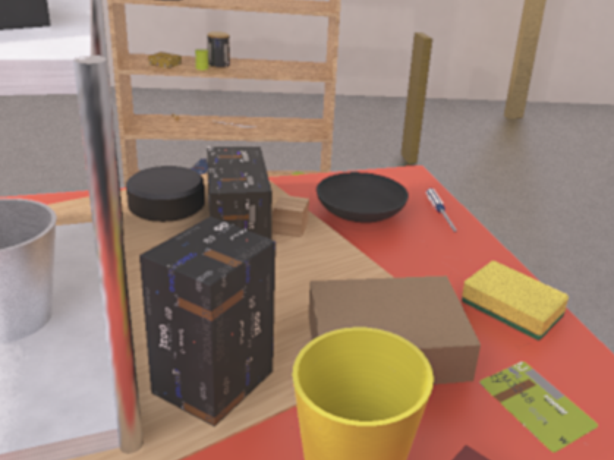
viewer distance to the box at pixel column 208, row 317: 44.1cm
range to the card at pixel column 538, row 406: 50.7cm
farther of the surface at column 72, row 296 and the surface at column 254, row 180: The surface at column 254, row 180
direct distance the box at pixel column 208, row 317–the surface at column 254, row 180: 28.9cm
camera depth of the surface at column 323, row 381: 44.4cm
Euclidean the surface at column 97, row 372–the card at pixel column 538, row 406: 34.3cm
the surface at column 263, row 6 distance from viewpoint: 207.7cm
